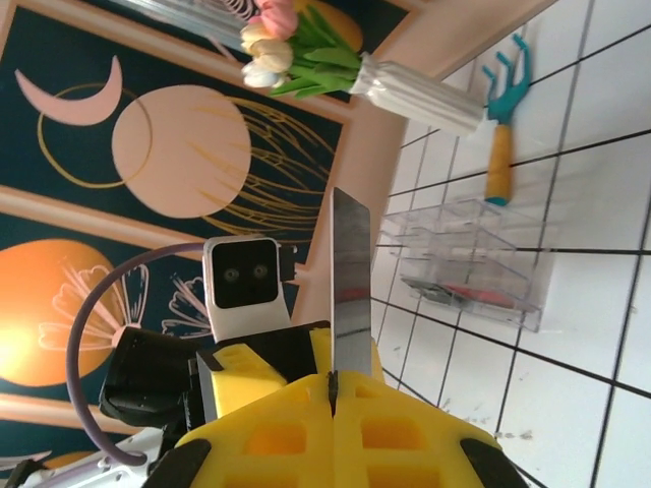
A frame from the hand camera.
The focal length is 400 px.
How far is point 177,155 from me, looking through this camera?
~763 mm

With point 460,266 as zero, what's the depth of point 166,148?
~248 mm

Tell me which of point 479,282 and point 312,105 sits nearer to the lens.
Point 479,282

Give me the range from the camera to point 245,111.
~792 mm

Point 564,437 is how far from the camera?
~321 mm

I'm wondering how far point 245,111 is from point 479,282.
~561 mm

